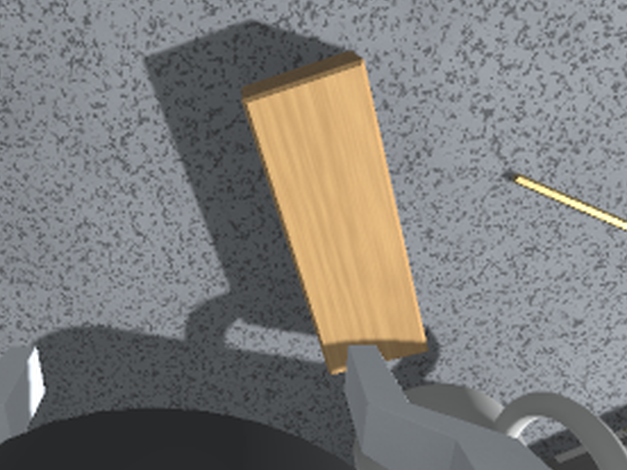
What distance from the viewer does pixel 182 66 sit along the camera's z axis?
0.19 metres

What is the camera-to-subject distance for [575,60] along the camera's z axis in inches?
8.18

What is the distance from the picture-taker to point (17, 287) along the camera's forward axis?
0.22 metres

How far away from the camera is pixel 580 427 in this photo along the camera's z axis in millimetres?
202

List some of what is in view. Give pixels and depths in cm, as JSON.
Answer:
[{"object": "hex key", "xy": [621, 221], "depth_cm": 23.2}, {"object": "block", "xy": [337, 205], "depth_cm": 19.0}]

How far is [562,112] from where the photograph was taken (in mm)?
215

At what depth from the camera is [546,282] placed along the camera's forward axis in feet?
0.80

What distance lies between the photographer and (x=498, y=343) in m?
0.26

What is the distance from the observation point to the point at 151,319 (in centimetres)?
23.1
